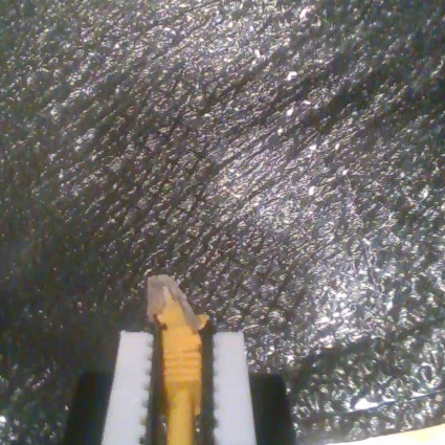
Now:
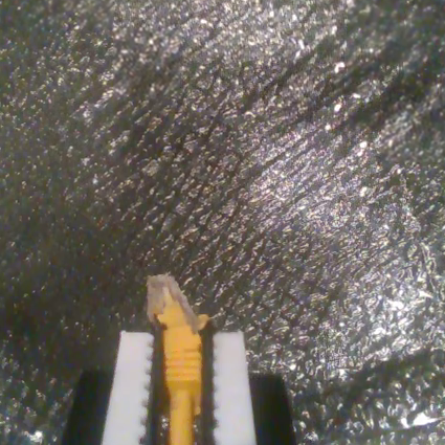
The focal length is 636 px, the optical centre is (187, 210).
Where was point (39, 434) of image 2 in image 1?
[2, 418]
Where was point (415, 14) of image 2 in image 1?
[361, 29]
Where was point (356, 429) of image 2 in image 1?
[303, 414]
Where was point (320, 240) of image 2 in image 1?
[272, 234]
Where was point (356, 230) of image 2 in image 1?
[305, 226]
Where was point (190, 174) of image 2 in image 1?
[151, 171]
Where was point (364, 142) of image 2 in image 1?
[313, 145]
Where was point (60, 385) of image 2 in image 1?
[22, 371]
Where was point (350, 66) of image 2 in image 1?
[301, 75]
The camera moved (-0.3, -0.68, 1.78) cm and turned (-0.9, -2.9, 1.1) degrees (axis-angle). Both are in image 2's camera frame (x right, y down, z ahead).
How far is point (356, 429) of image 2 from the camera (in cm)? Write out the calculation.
Same point in image 1: (303, 414)
Lens distortion: small
Corrected for the turn = (303, 414) rotated by (0.9, 2.9, -1.1) degrees = (340, 403)
Disparity in y = 403 - 429 = -26 px
Pixels from centre = 403 - 210 = 193 px
Depth = (focal length * move down - pixels from centre * move ahead) / disparity = (636 * (-0.68) - 193 * 1.78) / (-26) = (-432.48 - 343.54) / (-26) = -776.02 / (-26) = 29.8 cm
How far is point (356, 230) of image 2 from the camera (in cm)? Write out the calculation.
Same point in image 1: (305, 226)
Lens distortion: small
Corrected for the turn = (305, 226) rotated by (0.9, 2.9, -1.1) degrees = (339, 214)
Disparity in x = 339 - 356 = -17 px
Pixels from centre = 339 - 187 = 152 px
Depth = (focal length * move right - pixels from centre * move ahead) / disparity = (636 * (-0.3) - 152 * 1.78) / (-17) = (-190.8 - 270.56) / (-17) = -461.36 / (-17) = 27.1 cm
